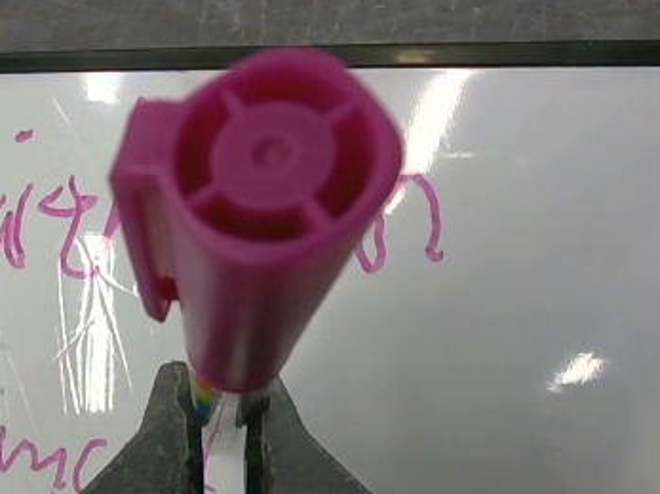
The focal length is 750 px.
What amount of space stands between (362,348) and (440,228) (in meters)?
0.035

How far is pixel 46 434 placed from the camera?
8.02 inches

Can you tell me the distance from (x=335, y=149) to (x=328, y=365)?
0.141m

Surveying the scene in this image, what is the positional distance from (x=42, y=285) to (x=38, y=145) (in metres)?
0.039

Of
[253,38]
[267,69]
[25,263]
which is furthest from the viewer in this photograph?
[253,38]

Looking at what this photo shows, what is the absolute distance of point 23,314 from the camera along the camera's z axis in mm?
203

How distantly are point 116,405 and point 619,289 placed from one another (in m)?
0.131

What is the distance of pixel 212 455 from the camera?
191 millimetres

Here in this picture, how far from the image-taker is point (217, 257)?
53 millimetres

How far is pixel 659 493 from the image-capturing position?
17.7 centimetres

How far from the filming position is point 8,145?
0.200 m

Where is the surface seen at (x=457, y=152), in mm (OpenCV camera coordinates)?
(29, -22, 181)

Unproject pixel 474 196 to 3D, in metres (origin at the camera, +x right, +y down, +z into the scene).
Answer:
(0.033, -0.011, 0.180)

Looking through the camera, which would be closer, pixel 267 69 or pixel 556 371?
pixel 267 69

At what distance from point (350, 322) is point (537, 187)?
54 mm

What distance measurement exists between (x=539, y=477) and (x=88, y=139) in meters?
0.143

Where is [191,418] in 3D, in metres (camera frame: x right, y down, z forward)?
(-0.022, 0.027, 0.115)

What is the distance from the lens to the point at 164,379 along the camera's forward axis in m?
0.136

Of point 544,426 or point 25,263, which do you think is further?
point 25,263

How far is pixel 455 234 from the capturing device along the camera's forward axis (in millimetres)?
181

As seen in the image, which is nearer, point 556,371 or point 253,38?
point 556,371

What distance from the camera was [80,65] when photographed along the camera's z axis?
195 mm

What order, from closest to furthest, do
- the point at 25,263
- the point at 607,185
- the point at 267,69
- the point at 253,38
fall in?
the point at 267,69 → the point at 607,185 → the point at 25,263 → the point at 253,38
